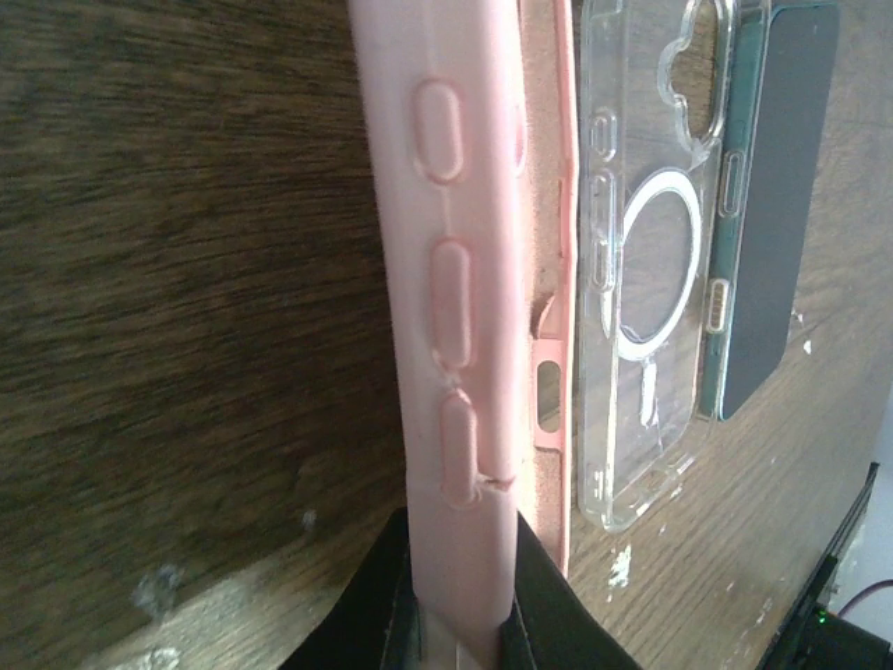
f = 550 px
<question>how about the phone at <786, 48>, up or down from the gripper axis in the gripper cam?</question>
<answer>up</answer>
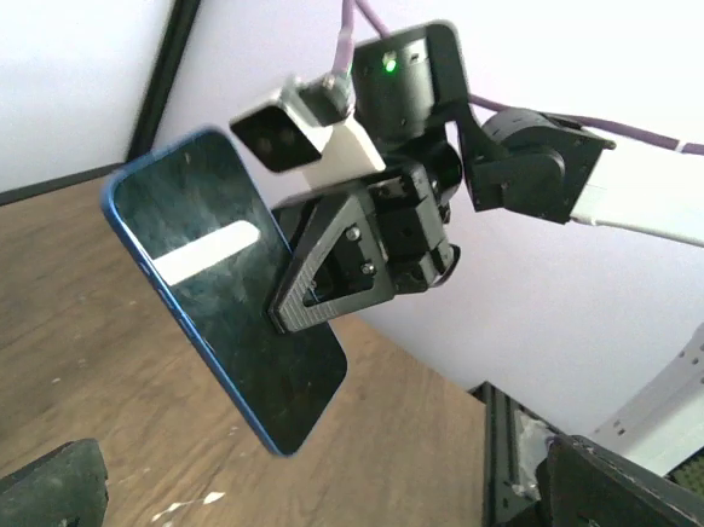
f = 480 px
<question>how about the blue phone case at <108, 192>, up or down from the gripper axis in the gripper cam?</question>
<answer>up</answer>
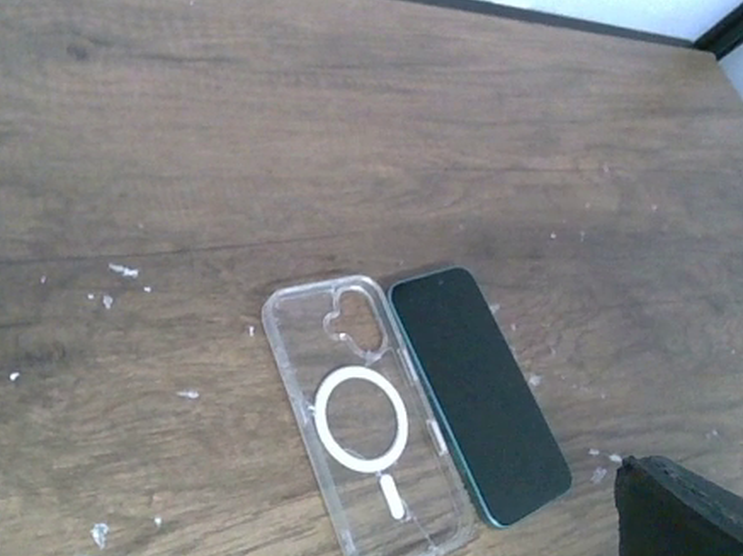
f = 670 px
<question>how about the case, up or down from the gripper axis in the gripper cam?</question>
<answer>down</answer>
